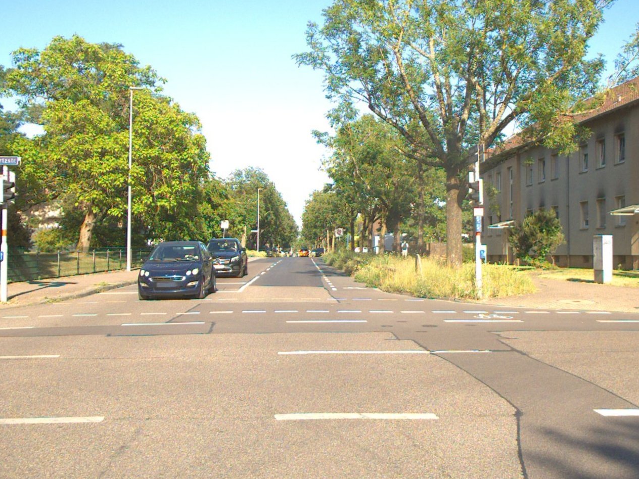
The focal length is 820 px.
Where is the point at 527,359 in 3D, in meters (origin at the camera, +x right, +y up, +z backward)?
(2.67, -1.47, -10.49)

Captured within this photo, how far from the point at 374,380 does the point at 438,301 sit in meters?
11.8

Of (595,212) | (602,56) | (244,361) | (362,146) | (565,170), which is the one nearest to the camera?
(244,361)

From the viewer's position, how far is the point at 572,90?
1050 inches

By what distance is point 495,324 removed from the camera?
577 inches

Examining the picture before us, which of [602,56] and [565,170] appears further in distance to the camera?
[565,170]

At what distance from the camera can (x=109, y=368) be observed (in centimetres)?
968

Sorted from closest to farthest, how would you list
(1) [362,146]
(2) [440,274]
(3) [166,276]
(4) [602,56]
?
(3) [166,276]
(2) [440,274]
(4) [602,56]
(1) [362,146]

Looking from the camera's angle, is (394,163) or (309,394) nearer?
(309,394)

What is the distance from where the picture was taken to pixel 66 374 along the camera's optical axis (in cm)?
933

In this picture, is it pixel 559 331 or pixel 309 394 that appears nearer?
pixel 309 394

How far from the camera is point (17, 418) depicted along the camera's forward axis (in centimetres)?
715

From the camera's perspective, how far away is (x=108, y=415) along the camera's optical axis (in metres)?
7.29

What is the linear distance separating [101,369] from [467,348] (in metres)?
4.94

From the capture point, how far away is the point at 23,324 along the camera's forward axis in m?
15.3

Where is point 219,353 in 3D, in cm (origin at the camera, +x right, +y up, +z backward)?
(-135, -147, -1107)

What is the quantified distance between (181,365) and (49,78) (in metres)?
35.1

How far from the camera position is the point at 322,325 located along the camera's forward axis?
46.7ft

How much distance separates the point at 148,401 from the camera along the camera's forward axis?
775cm

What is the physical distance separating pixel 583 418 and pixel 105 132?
3856 centimetres

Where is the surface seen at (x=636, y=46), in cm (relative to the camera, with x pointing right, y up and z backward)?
(1005, 581, -2572)

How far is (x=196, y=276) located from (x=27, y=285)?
672 cm

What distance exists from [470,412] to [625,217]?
32938 mm
